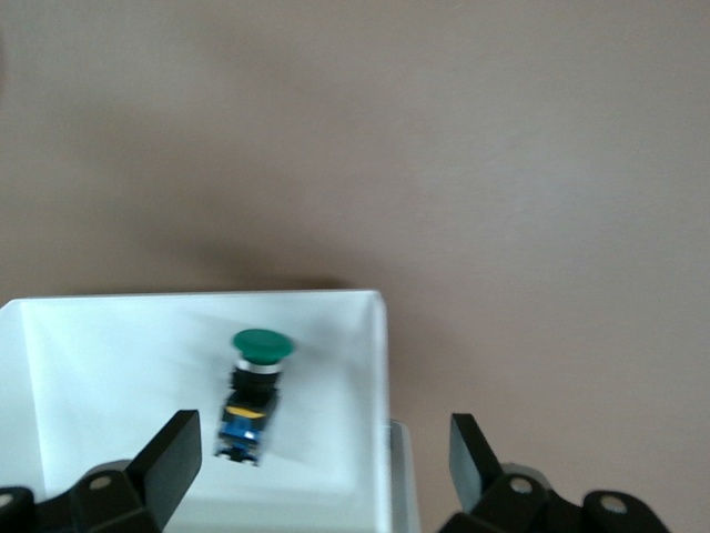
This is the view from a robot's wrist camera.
**what is distance of the green-capped button to the camera
Measure in cm. Format: JSON**
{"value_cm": 27.7}

**how far is the spot at column 535, row 61 from the spot at column 272, row 279 in real life
Measure in cm. Format: JSON**
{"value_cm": 27.2}

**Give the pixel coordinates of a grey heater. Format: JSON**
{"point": null}

**Between the spot at column 52, row 19 and the spot at column 269, row 454, what's the distance? Measure in cm. Format: JSON**
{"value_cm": 39.0}

